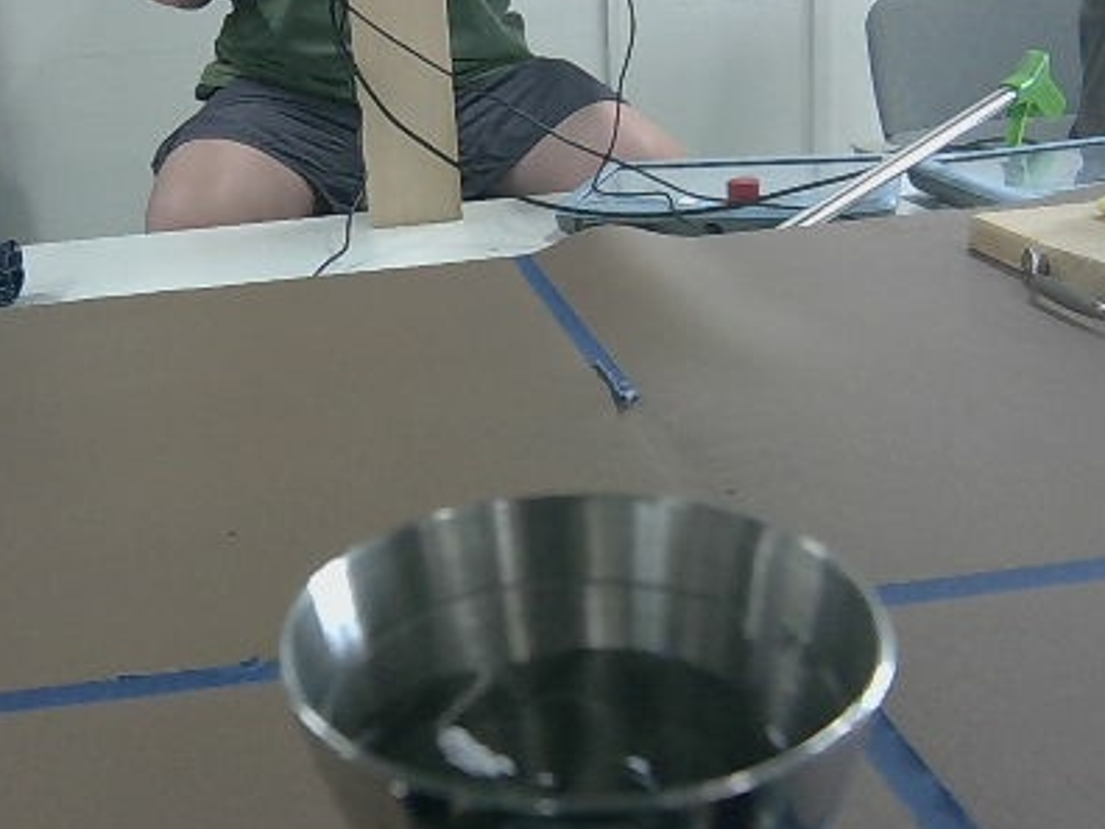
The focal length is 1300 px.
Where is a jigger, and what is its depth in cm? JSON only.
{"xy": [581, 710], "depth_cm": 12.5}
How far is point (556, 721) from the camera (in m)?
0.125
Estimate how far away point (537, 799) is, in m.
0.104
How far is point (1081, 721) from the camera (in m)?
0.273
